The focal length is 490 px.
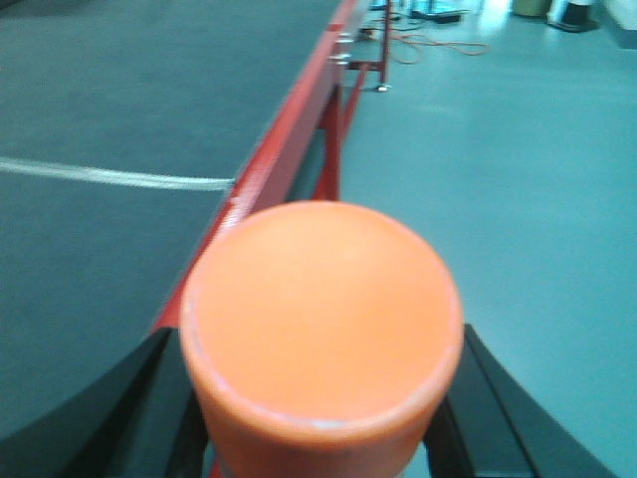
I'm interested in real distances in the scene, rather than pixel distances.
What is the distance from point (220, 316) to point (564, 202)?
1.903 metres

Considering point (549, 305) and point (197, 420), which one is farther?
point (549, 305)

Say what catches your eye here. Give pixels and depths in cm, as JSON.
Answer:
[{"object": "smooth orange cylinder", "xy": [320, 310], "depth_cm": 8.7}]

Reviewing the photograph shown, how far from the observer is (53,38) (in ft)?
4.049

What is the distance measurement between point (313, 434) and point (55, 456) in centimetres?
3.7

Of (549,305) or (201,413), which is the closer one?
(201,413)

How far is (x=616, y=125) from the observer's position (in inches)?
83.58

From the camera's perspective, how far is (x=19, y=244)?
623 mm

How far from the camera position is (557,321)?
4.394ft

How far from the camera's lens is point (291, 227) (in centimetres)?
10.2

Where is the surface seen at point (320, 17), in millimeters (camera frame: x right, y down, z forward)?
(35, -508, 1245)

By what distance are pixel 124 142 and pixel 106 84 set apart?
260 millimetres

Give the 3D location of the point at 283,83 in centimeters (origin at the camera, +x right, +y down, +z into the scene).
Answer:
(-4.8, -26.8, 97.3)

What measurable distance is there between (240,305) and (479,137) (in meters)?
2.196

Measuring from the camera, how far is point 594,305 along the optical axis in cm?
138.2

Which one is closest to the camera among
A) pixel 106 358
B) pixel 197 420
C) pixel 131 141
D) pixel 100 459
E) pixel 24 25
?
pixel 100 459

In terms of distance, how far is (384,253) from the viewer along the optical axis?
0.316 ft

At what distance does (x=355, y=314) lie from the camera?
0.087 metres
